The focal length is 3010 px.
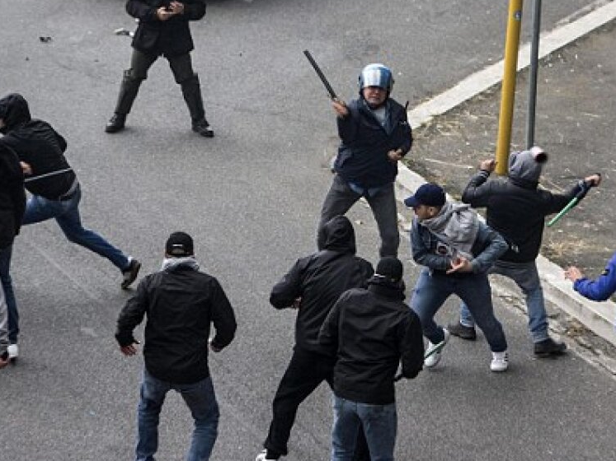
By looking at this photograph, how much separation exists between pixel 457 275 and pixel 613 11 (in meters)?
15.4

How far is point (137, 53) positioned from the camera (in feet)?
86.4

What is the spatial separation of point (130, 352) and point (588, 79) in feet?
47.2

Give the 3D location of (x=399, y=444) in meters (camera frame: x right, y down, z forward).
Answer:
(0.54, 1.27, 17.82)

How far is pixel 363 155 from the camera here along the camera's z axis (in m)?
20.8

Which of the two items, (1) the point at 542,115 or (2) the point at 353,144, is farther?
(1) the point at 542,115

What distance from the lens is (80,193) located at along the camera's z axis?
21.1 m

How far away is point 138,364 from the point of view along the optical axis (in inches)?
754

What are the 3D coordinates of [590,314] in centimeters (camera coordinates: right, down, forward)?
(198, 59, 2116)

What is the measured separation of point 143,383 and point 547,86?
14.0 m

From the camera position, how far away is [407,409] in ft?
61.1

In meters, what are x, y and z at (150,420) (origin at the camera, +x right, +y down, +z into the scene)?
(-0.85, 1.03, 16.29)

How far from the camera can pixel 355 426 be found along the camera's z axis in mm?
15745

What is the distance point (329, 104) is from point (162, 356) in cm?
1263

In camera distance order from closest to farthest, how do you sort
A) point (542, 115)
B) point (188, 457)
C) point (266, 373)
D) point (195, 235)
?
point (188, 457) → point (266, 373) → point (195, 235) → point (542, 115)

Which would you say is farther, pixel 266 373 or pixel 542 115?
pixel 542 115

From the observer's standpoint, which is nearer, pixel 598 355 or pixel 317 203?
pixel 598 355

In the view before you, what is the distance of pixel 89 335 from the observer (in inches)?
782

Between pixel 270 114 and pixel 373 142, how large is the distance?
24.2ft

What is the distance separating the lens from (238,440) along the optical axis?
17709mm

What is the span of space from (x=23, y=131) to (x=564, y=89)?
35.1ft

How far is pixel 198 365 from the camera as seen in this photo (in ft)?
52.4

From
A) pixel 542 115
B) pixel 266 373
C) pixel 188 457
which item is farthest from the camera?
pixel 542 115
